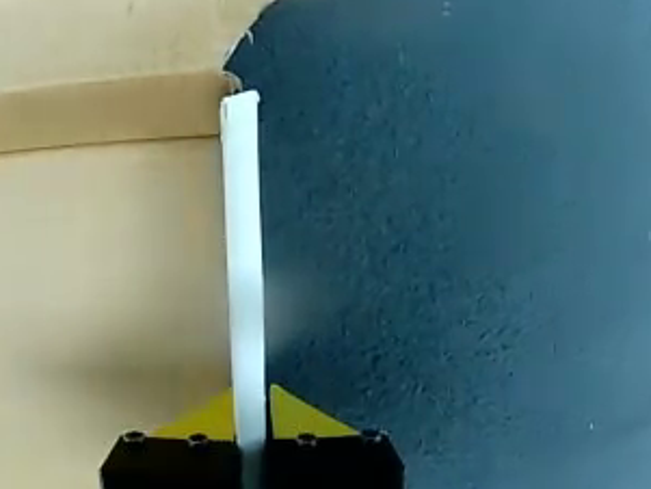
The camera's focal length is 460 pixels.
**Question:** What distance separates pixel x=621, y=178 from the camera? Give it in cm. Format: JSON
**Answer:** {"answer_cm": 13}

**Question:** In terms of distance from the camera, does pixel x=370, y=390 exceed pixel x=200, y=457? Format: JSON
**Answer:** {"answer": true}

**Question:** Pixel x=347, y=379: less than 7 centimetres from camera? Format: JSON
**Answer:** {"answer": false}

